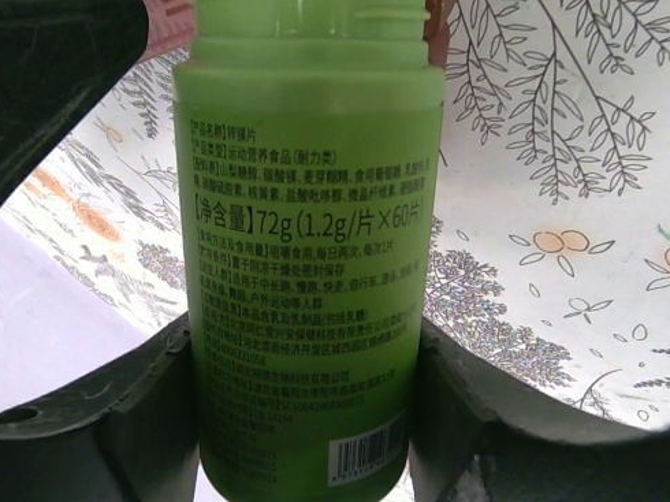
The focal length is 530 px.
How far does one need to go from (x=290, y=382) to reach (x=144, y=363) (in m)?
0.027

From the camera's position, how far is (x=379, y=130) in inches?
3.23

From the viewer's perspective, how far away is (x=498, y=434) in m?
0.070

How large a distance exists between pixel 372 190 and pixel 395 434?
5.4 centimetres

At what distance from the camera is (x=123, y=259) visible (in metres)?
0.391

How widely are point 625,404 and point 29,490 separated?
0.228 meters

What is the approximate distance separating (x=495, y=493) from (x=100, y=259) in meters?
0.407

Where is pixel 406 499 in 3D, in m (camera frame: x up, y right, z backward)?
(-0.268, 0.077, -0.577)

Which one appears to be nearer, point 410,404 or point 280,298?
point 280,298

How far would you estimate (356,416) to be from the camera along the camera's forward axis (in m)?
0.100

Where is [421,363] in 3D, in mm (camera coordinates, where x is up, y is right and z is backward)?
(-23, 18, -112)

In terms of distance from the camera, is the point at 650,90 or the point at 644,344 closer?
the point at 650,90

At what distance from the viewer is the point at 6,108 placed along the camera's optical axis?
8.9cm

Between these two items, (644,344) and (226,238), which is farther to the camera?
(644,344)

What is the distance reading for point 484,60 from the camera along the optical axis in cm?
13.0

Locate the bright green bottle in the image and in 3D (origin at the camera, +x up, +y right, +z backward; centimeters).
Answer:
[308,226], at (0.4, -0.4, -8.5)

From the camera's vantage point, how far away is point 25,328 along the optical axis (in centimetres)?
50.2

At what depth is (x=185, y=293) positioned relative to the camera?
1.253 feet
